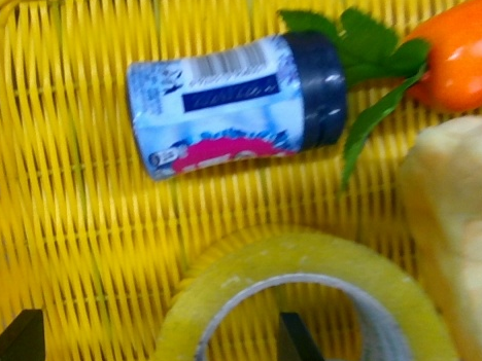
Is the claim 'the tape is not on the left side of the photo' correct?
yes
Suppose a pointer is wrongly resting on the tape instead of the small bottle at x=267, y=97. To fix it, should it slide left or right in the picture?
left
